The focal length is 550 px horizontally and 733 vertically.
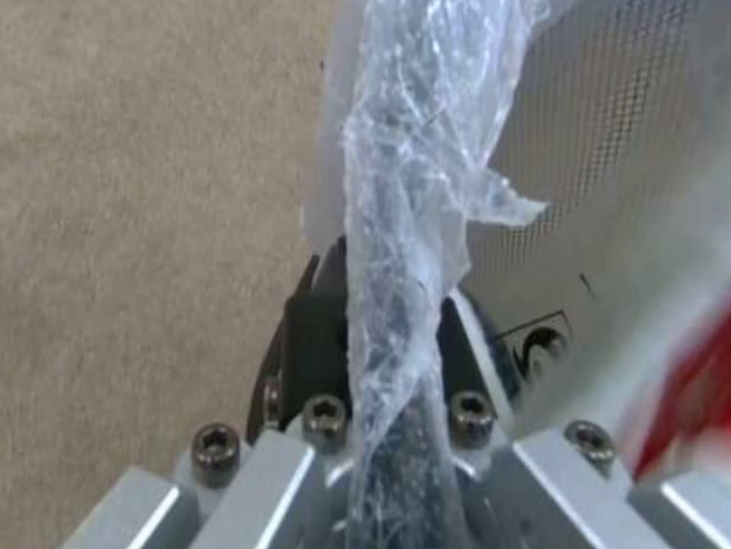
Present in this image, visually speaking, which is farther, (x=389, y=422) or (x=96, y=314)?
(x=96, y=314)

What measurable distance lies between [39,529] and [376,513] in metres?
0.303

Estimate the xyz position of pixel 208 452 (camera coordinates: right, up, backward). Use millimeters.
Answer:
(-28, -23, -93)

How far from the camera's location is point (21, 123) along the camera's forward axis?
0.397 meters

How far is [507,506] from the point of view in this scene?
0.093 metres

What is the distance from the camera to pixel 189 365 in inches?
14.90

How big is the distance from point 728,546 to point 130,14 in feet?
1.677

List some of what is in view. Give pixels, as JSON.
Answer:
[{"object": "bunched plastic liner", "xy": [406, 215]}]

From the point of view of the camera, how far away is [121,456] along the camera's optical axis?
1.120 ft

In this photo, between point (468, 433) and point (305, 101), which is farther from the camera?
point (305, 101)

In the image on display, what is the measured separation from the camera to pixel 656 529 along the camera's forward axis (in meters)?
0.085

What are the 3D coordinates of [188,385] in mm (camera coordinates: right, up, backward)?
(-125, -59, -373)

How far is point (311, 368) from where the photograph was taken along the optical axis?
0.111 meters

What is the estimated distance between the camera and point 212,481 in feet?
0.302

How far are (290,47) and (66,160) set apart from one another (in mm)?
221

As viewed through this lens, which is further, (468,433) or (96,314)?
(96,314)

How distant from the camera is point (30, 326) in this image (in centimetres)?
34.8

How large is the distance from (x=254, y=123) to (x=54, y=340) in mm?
213
